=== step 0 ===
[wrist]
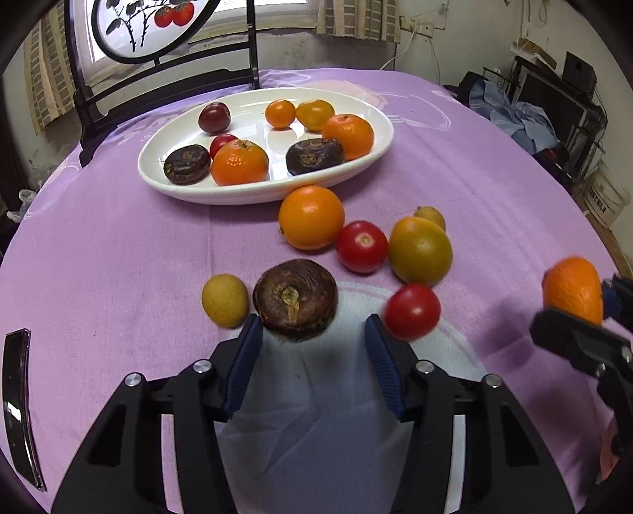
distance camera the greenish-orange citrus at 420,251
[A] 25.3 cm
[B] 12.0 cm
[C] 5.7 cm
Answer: [B] 12.0 cm
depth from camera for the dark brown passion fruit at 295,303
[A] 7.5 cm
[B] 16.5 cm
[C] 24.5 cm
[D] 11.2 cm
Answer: [D] 11.2 cm
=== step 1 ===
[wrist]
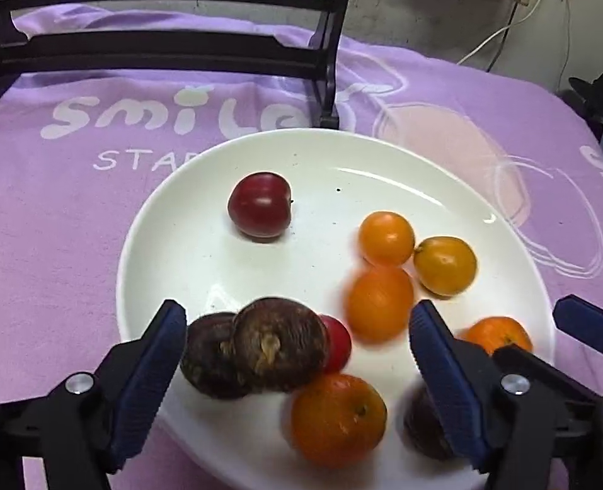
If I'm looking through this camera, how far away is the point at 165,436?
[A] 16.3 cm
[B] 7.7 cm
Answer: [A] 16.3 cm
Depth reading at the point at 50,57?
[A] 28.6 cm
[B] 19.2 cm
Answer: [A] 28.6 cm
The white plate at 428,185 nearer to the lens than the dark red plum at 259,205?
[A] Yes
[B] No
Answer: [B] No
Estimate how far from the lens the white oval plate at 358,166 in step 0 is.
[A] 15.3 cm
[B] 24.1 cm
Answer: [A] 15.3 cm
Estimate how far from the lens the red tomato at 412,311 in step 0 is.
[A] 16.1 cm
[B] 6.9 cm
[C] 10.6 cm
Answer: [C] 10.6 cm
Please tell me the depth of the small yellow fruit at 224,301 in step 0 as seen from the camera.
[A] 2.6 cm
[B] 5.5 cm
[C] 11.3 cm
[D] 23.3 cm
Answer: [C] 11.3 cm
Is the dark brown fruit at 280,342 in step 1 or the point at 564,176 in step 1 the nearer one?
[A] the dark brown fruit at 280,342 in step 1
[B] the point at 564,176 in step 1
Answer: [A] the dark brown fruit at 280,342 in step 1
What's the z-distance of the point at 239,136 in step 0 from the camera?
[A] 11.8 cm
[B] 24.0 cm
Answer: [B] 24.0 cm
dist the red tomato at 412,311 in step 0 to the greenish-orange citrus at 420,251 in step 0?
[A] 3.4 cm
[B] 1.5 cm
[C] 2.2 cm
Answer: [A] 3.4 cm
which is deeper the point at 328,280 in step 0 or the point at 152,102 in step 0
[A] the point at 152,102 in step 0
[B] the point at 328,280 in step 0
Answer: [A] the point at 152,102 in step 0
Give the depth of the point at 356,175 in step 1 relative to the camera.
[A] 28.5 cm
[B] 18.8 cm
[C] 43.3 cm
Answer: [A] 28.5 cm
